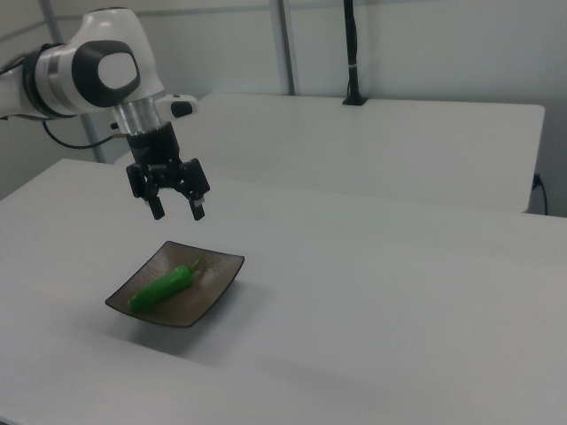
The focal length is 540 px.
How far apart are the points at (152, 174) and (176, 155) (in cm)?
5.5
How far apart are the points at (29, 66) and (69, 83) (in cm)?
8.1
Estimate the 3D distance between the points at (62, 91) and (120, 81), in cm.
7.6
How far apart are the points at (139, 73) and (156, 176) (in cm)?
17.7
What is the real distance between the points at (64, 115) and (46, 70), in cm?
7.5
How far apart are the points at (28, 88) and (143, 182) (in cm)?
25.8
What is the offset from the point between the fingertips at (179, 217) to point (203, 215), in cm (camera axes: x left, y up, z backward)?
-4.5, 0.3, 2.2
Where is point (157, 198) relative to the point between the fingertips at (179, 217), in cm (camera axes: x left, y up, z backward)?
4.2, 3.3, -1.4
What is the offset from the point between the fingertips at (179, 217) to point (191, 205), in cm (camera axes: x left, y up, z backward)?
-2.9, 1.9, 4.4
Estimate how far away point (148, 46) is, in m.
0.814
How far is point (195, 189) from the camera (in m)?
0.866
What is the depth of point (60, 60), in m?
0.713
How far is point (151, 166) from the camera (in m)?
0.891
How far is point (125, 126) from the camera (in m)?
0.828
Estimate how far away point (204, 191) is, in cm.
87.5
